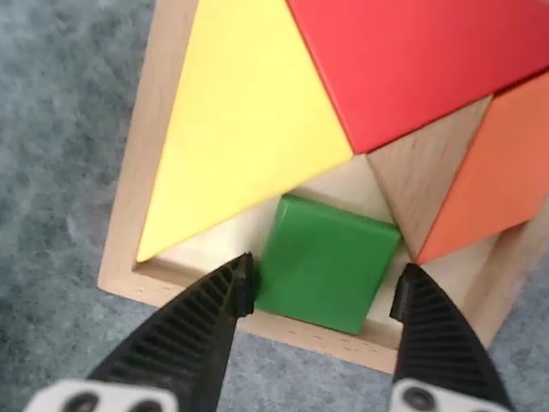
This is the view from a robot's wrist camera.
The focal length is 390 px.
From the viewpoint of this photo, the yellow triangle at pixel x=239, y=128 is 10.1 cm away.
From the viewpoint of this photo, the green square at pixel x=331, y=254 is 11.0 cm away.
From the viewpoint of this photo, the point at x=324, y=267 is 11.1 cm away.
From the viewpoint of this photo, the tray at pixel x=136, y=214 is 10.9 cm away.
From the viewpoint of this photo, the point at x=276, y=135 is 10.1 cm away.
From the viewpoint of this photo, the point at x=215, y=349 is 9.3 cm away.
